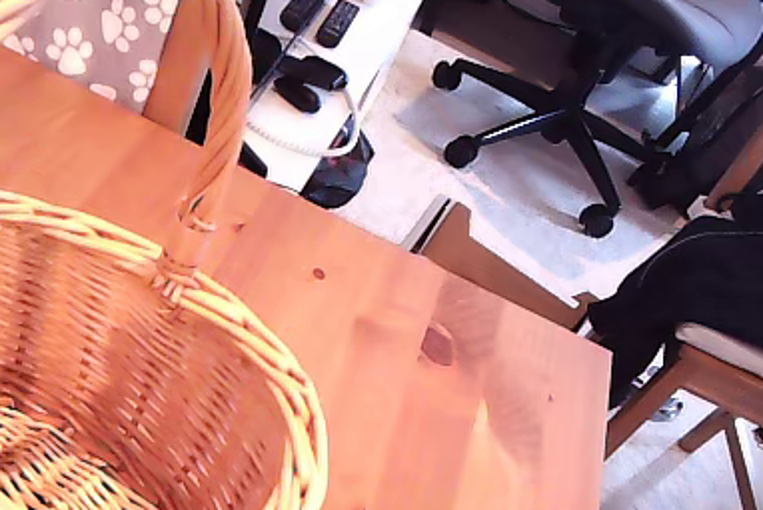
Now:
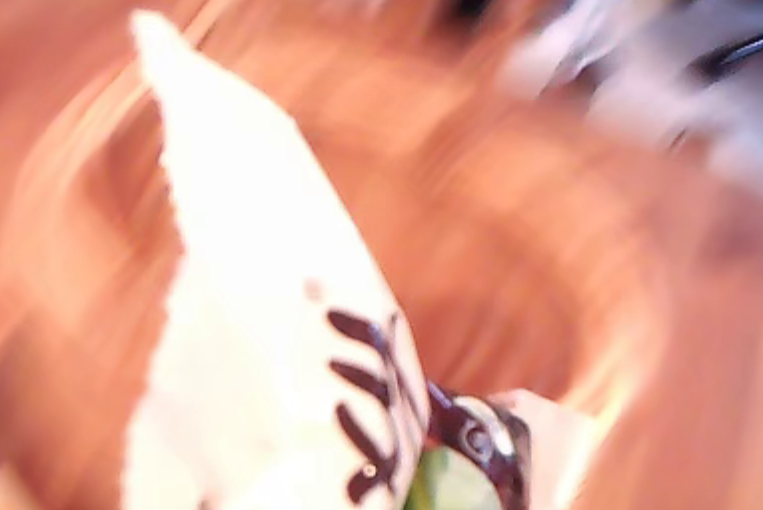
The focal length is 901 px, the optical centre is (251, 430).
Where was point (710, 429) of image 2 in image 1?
[425, 505]
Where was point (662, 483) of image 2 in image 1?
out of view
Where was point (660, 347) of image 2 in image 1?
[387, 430]
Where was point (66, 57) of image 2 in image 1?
out of view
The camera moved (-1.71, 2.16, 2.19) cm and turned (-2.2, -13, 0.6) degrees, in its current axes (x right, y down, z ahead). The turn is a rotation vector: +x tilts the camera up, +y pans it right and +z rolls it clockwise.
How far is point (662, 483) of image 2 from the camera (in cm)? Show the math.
Match in image 1: out of view, so can't triangulate
Depth ≈ 41.9 cm
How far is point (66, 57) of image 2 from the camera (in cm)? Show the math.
Match in image 1: out of view, so can't triangulate
Depth ≈ 55.3 cm
